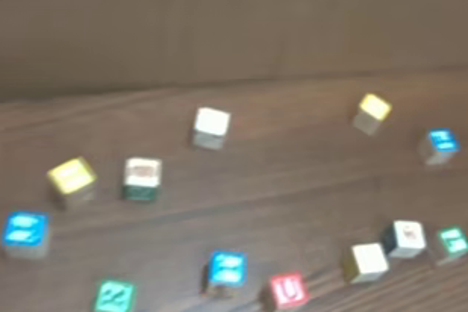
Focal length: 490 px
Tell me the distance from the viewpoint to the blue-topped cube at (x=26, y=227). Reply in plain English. The distance between the lens and the blue-topped cube at (x=26, y=227) is 0.424 m.
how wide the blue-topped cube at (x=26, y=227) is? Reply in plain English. In reality, the blue-topped cube at (x=26, y=227) is 0.038 m wide.
